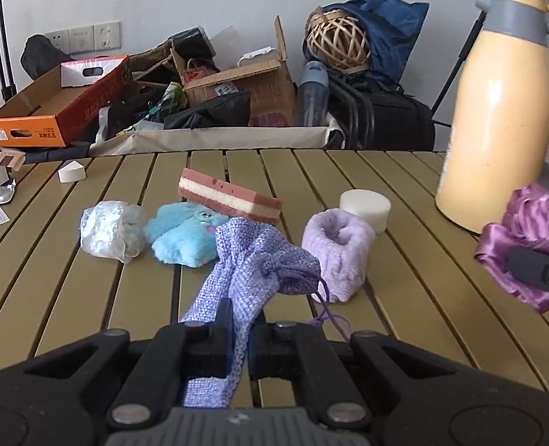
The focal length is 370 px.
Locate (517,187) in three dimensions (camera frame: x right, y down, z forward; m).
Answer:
(0.298, -0.041, 0.377)

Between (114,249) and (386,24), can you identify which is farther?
(386,24)

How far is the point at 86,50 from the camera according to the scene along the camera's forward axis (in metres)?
0.958

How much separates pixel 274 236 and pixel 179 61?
793 millimetres

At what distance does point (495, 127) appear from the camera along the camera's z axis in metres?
0.360

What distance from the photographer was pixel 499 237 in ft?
0.602

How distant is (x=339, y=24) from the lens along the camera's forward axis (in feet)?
3.043

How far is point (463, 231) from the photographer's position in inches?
17.01

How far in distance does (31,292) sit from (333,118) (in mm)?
641

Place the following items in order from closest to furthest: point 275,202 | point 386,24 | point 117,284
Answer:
point 117,284 → point 275,202 → point 386,24

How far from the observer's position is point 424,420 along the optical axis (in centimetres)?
5.6

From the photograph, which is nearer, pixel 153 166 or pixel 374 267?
pixel 374 267

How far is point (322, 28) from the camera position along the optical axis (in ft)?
3.115

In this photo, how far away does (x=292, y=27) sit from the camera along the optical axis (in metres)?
1.039

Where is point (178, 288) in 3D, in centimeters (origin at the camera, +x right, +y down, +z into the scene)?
(-8.8, 6.1, 32.6)

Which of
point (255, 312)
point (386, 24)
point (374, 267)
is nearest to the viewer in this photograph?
point (255, 312)

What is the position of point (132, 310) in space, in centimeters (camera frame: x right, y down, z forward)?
(-12.2, 7.7, 29.7)

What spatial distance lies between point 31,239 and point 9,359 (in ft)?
0.626

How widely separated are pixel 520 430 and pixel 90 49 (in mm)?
1247

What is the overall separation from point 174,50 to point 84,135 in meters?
0.357

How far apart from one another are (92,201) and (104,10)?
2.669ft

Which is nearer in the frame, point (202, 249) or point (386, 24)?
point (202, 249)

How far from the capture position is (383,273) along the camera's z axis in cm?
35.8
